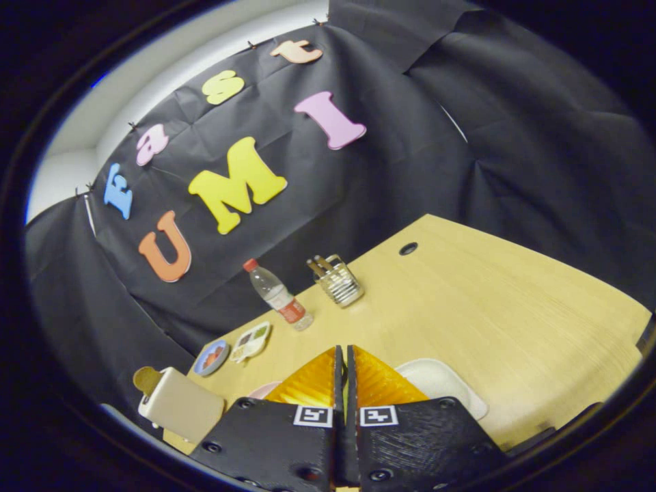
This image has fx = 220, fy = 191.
How far is the point at (x=363, y=236) from where the picture was taken in cm? 87.1
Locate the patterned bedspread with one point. No patterned bedspread visible
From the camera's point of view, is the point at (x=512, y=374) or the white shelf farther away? No white shelf in view
At which pixel can you see a wooden desk, and how far away, in cm? (x=497, y=307), 23.8 cm
Which has more distance from the camera: the white divided tray or the point at (x=190, y=202)? point at (x=190, y=202)
